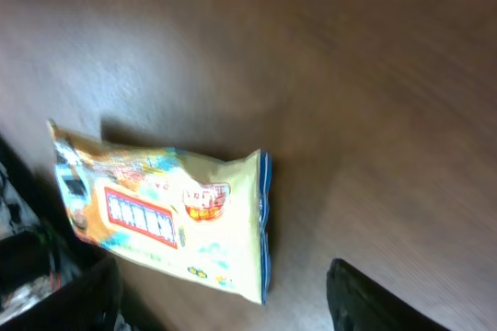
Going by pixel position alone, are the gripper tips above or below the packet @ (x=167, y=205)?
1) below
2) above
1) below

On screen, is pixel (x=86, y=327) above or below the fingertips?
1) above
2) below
2) below

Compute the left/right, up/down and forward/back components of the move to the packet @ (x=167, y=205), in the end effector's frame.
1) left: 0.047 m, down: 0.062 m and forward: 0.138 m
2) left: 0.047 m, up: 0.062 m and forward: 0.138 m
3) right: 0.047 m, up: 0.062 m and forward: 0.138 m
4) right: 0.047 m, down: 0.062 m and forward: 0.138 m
1) left: 0.047 m, down: 0.062 m and forward: 0.138 m

